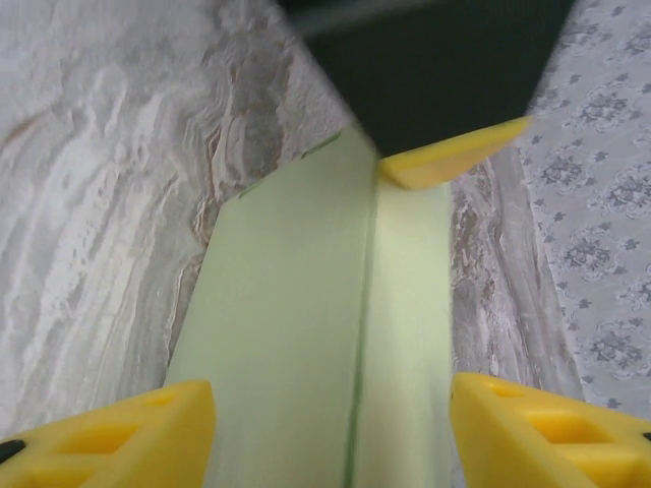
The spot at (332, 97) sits 29 cm from the camera.
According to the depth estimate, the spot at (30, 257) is 14 cm from the camera.
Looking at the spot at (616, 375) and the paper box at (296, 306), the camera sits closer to the paper box at (296, 306).
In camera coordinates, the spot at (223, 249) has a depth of 17 cm.
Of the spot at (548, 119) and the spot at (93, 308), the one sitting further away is the spot at (548, 119).
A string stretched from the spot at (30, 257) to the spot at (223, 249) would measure 7 cm.
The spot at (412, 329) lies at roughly 11 cm from the camera.
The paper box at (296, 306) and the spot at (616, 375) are 50 cm apart.
